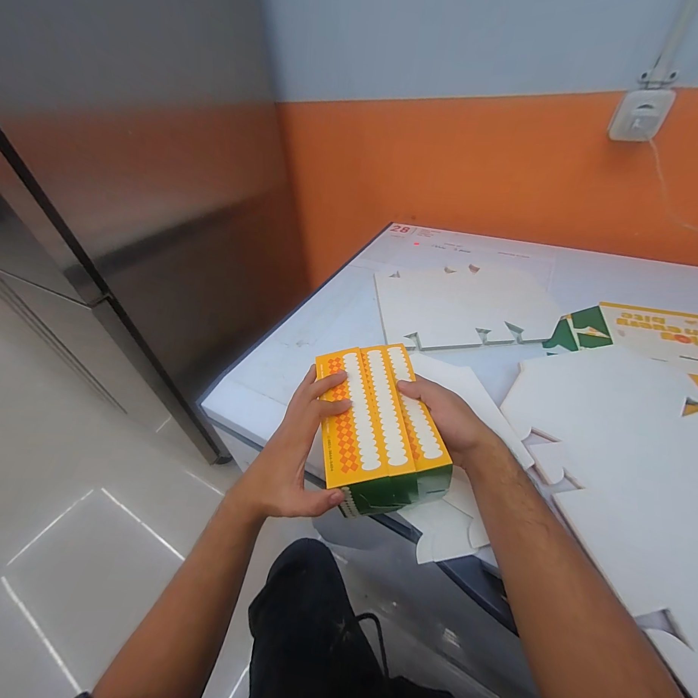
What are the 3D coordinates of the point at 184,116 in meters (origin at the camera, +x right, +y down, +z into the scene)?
(-0.519, -0.736, 0.948)

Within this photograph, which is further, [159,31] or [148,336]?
[148,336]

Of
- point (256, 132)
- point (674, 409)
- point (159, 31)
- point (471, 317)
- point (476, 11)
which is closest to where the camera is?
point (674, 409)

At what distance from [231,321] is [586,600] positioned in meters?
1.40

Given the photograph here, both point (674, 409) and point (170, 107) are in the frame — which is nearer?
point (674, 409)

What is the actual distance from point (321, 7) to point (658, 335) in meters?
1.21

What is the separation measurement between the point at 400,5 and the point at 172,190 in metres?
0.91

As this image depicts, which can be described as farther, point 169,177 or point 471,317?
point 169,177

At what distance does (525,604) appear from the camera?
0.26 m

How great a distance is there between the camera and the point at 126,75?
2.623ft

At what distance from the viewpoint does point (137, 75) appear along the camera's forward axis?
815 mm

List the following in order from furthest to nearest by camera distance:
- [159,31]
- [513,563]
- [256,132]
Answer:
[256,132]
[159,31]
[513,563]

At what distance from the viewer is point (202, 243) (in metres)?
1.16

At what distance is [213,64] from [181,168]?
320 millimetres

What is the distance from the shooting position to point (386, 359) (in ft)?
1.23

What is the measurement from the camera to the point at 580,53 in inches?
31.79

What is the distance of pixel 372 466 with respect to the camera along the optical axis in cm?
28.4

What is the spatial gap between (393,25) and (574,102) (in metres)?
0.59

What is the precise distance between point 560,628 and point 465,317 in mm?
449

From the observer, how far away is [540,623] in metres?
0.25

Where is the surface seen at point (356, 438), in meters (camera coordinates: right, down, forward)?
(0.007, 0.091, 0.306)

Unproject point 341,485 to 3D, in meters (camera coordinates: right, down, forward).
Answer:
(-0.007, 0.128, 0.280)

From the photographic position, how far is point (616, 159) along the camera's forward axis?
74.2cm
